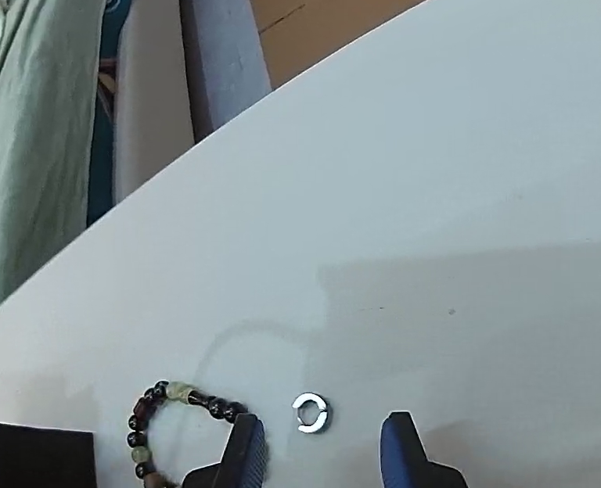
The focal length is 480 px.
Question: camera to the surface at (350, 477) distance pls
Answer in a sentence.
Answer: Measured from the camera, the surface at (350, 477) is 134 millimeters away.

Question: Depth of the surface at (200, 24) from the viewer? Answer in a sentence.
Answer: The surface at (200, 24) has a depth from the camera of 1152 millimeters.

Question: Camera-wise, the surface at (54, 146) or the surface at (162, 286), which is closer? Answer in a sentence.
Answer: In the depth comparison of the surface at (54, 146) and the surface at (162, 286), the closer one is the surface at (162, 286).

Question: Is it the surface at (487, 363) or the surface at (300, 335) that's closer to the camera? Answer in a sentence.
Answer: Comparing the surface at (487, 363) and the surface at (300, 335), the smaller distance from the camera belongs to the surface at (487, 363).

